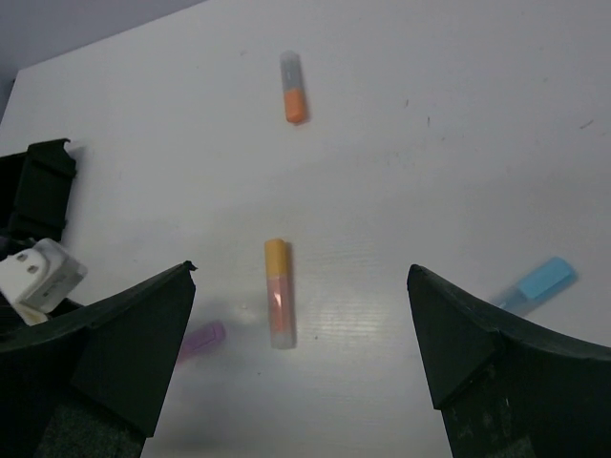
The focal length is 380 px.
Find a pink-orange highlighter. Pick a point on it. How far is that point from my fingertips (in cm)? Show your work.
Where the fingertips would meet: at (299, 274), depth ≈ 14.9 cm
Pink-orange highlighter: at (277, 257), depth ≈ 41.2 cm
Ahead = object depth − fingertip depth = 41.2 − 14.9 = 26.3 cm
Right of the fingertips ≈ -3.4 cm
Down from the fingertips ≈ 1.5 cm
Total distance = √(ahead² + right² + down²) = √(26.3² + (-3.4)² + 1.5²) = 26.6 cm
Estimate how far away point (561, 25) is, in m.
0.39
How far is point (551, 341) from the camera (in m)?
0.07
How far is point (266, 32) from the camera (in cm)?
55.5
